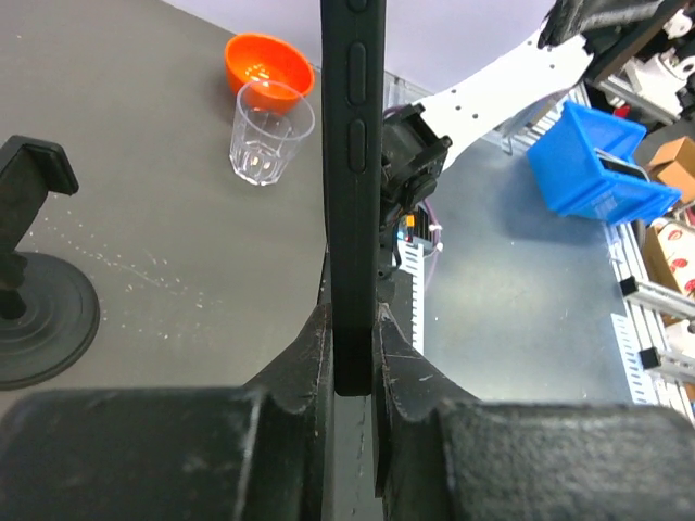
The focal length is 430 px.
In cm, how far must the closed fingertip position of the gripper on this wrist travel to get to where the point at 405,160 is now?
30.4

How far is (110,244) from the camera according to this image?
395 millimetres

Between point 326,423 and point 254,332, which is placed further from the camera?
point 254,332

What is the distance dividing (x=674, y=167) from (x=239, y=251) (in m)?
3.001

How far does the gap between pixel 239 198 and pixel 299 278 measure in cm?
11.6

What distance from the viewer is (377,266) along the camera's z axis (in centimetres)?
10.3

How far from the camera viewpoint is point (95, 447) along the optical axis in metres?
0.032

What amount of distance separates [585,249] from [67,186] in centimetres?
73.8

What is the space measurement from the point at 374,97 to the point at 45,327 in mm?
356

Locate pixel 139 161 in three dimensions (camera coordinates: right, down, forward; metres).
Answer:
(-0.228, -0.107, 0.450)

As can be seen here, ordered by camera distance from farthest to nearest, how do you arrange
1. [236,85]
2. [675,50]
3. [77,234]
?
[675,50] → [236,85] → [77,234]

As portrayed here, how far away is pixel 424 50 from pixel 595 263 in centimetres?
45.5

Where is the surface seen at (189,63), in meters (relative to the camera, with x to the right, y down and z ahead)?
(-0.213, -0.258, 0.548)

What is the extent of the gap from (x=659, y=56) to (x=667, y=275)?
122.8 cm

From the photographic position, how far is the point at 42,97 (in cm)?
43.8

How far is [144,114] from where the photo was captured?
48.1 centimetres

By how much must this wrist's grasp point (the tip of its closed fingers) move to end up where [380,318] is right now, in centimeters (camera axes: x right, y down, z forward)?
(0.7, -0.2, -2.2)

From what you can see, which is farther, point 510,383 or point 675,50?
point 675,50

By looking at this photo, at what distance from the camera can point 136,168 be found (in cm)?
44.4

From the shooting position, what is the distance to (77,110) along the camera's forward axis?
44.7cm

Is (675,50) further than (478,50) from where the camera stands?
Yes

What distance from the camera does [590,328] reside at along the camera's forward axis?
623 mm

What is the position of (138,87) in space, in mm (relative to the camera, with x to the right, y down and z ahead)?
(-253, -205, 495)

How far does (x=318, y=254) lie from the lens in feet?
1.608

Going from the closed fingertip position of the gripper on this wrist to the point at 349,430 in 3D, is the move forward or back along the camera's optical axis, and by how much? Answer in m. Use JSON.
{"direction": "forward", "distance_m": 0.251}

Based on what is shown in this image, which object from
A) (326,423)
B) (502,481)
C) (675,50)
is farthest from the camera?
(675,50)

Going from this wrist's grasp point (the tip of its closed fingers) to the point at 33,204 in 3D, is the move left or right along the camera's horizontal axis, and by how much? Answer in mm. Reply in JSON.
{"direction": "left", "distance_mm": 168}
